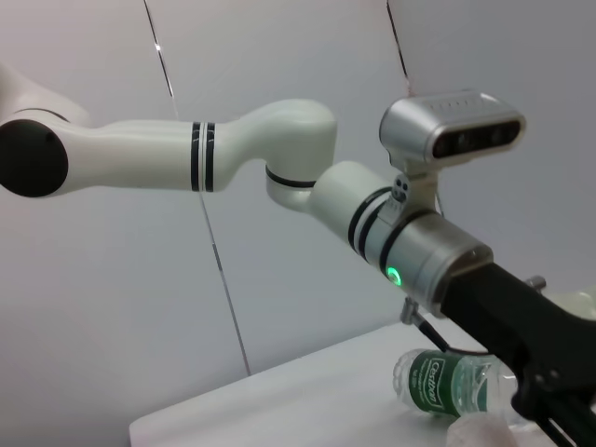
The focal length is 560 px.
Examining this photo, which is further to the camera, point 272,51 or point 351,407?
point 272,51

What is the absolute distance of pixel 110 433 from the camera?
84.7 cm

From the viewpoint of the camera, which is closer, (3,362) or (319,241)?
(3,362)

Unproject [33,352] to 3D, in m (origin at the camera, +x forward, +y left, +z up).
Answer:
(0.824, 0.391, -0.185)

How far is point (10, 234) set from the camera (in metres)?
0.824

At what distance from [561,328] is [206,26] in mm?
756

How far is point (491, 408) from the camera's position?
468mm

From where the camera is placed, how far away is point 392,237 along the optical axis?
0.426 m

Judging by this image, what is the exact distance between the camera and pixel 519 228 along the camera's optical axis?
2.809ft

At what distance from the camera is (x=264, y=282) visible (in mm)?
931

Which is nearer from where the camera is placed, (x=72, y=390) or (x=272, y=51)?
(x=72, y=390)

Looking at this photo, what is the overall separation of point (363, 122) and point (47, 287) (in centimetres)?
57.2

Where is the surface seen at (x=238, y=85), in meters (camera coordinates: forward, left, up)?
(0.929, 0.107, 0.229)

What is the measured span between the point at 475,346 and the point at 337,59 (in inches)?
21.00

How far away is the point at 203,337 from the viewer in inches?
35.40

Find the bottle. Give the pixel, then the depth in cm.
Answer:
(447, 382), 50.4 cm

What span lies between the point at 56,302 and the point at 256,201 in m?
0.337

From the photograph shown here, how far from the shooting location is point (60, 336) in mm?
837
